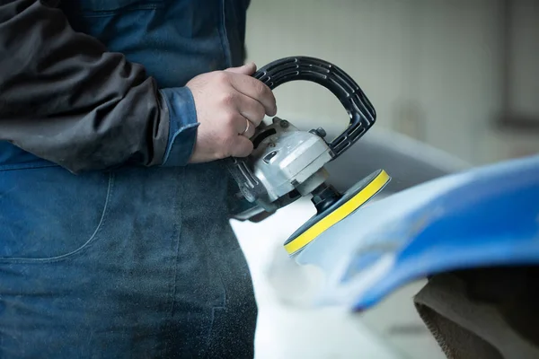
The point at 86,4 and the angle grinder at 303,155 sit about 291 mm from each other.
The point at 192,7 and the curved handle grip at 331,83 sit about 185 mm from each other.
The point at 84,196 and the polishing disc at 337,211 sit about 280 mm from each other.
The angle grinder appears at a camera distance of 1017 mm.
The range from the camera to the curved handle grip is 1085 mm.
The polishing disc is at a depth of 1004 mm.
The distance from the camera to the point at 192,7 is 1045 mm.
